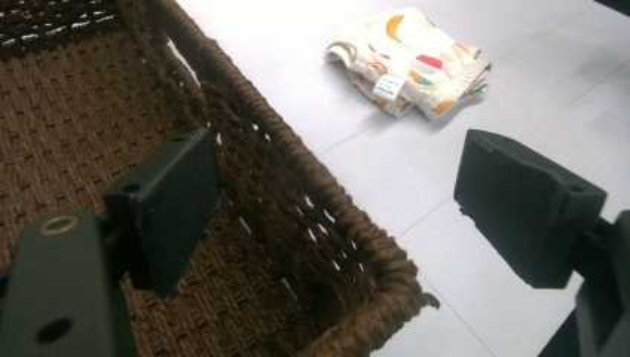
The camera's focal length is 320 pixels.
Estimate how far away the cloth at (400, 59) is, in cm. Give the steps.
Real size ≈ 14.2 cm
Endpoints: (348, 26), (465, 100)
Size in the image = √((465 - 348)² + (100 - 26)²) = 138 px
Depth = focal length × real size / size in the image = 320 × 14.2 / 138 = 32.9 cm
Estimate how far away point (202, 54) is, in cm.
15.8
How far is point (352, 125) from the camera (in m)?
0.292
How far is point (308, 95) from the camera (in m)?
0.309
